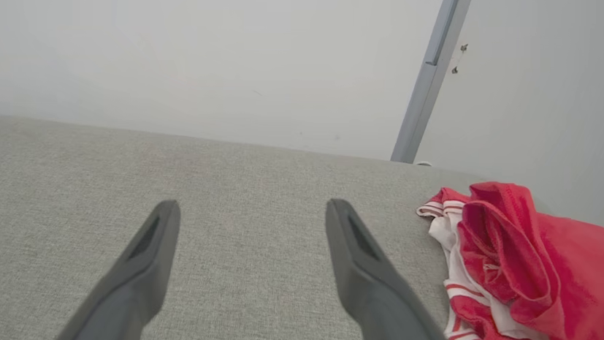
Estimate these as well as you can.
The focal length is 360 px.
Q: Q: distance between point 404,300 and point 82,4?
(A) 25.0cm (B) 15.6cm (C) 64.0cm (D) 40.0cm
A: C
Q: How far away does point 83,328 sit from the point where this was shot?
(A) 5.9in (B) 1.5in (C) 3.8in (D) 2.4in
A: D
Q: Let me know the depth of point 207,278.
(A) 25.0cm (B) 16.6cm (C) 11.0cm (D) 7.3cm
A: A
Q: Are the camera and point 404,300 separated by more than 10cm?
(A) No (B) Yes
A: A
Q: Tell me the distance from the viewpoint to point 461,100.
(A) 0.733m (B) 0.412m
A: A
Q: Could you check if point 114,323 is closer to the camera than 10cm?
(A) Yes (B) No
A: A
